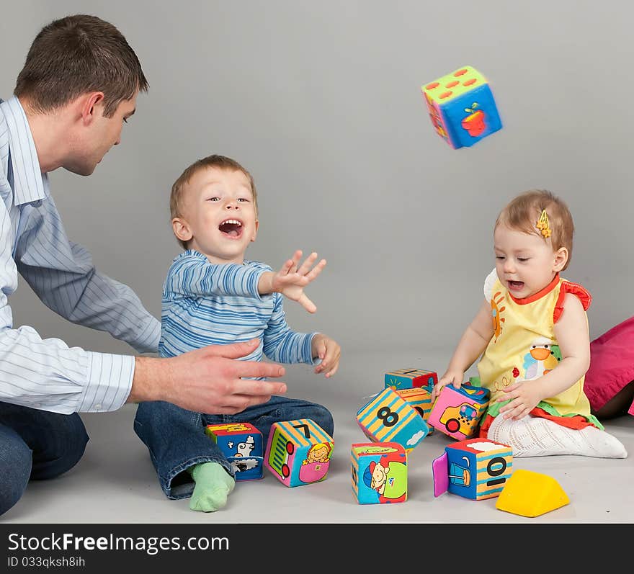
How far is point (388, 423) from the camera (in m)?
1.999
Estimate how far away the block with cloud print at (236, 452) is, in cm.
186.4
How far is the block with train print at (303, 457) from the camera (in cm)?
184.6
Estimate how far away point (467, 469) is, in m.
1.751
